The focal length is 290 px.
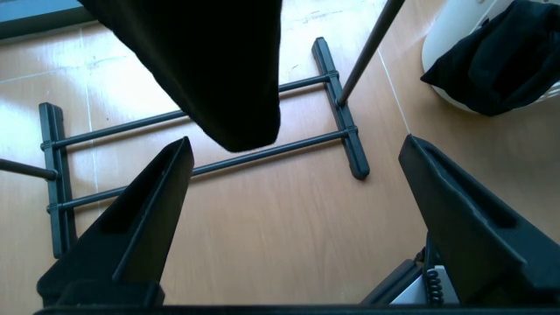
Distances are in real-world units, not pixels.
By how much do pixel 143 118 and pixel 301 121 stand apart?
39.4 cm

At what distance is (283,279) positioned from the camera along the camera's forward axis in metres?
0.637

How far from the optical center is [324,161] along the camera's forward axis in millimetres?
700

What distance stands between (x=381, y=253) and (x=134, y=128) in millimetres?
655

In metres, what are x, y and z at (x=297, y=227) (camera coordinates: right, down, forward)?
(0.046, 0.161, 0.663)

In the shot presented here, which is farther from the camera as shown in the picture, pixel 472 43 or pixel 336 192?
pixel 336 192

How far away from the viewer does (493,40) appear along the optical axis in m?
0.468

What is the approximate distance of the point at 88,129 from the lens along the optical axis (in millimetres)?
702

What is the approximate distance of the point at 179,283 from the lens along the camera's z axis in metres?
0.630

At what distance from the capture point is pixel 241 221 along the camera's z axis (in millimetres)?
662

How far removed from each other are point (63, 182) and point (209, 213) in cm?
35.0

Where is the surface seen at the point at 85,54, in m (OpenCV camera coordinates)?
(-0.506, -0.272, 0.752)

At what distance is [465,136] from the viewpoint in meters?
0.727

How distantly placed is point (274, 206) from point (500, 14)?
547mm

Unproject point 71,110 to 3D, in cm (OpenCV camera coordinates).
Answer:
(-51.5, -11.7, 71.3)

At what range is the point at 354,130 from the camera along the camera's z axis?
0.688m

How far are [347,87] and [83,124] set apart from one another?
0.640m

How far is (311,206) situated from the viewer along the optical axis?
0.675m

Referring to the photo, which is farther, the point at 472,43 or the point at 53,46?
the point at 53,46

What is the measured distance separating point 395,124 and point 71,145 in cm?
80.2

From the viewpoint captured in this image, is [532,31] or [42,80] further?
[42,80]
